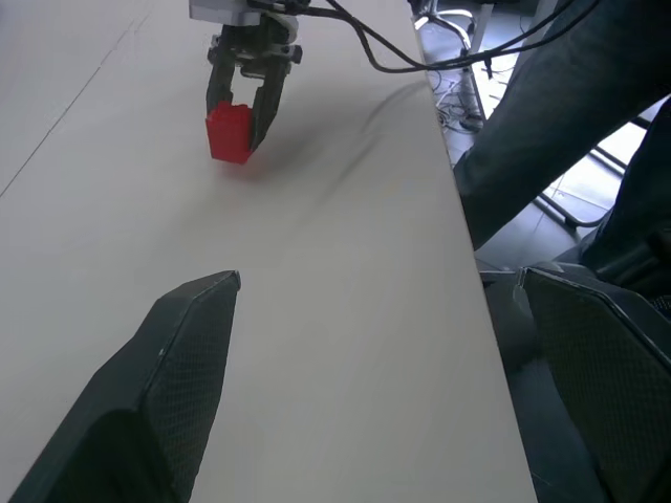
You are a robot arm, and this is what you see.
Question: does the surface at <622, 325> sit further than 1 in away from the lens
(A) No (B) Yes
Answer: (B) Yes

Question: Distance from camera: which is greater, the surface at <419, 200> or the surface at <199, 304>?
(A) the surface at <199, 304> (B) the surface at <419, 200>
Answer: (B) the surface at <419, 200>

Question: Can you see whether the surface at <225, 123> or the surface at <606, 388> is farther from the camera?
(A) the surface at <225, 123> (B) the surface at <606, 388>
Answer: (A) the surface at <225, 123>

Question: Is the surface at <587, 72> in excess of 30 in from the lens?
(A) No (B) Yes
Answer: (A) No

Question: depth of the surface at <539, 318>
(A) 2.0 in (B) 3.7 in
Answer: (B) 3.7 in

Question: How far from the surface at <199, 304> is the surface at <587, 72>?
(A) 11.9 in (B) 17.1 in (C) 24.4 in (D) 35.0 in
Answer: (C) 24.4 in

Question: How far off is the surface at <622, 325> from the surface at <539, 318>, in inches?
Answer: 1.0 in.

